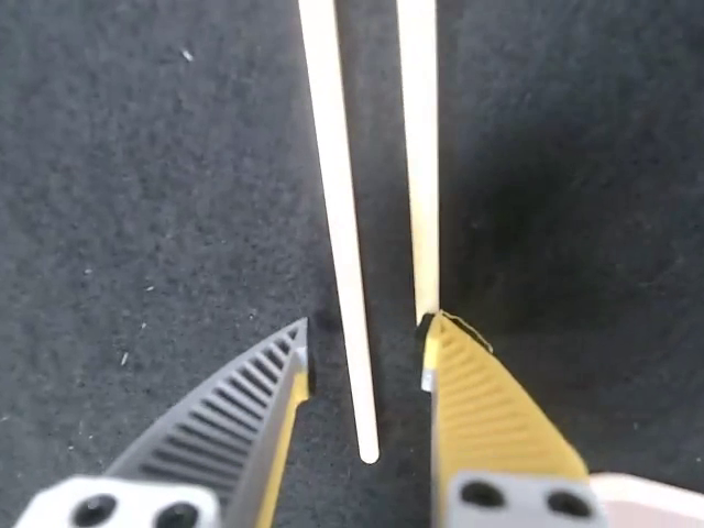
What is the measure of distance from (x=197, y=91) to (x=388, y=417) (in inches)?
3.94

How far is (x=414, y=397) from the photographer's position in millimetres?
138

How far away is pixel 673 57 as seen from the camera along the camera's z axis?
0.085 m

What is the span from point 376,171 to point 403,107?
1.4cm

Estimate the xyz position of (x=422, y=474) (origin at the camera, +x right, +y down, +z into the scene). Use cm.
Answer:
(2.6, 6.9, 15.9)

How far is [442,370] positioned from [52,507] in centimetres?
7.2

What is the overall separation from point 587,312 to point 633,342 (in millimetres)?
17

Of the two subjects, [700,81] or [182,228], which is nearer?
[700,81]

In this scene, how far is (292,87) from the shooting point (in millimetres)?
92

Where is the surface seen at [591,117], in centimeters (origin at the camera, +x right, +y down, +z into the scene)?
(4.6, -2.6, 9.2)

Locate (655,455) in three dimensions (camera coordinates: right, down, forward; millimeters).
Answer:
(95, 60, 151)

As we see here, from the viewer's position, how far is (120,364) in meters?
0.136

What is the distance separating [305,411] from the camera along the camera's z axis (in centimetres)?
14.4

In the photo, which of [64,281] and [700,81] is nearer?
[700,81]

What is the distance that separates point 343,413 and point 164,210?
0.247 ft

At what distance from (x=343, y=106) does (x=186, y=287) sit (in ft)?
0.190

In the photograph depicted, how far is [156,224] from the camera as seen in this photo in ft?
0.361

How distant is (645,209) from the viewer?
102 millimetres

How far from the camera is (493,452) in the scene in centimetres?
8.4

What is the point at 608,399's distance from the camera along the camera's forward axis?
13.6 centimetres

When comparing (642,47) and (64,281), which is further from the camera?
(64,281)
